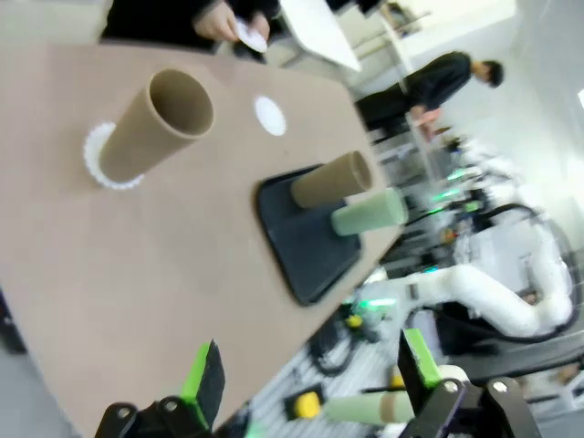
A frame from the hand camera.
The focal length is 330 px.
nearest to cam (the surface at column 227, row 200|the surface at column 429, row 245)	the surface at column 227, row 200
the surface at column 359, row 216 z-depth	75 centimeters
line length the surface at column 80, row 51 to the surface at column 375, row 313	109 centimeters
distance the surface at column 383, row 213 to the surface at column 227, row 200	35 centimeters
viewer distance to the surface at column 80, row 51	38 centimeters
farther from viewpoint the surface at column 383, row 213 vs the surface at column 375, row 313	the surface at column 375, row 313
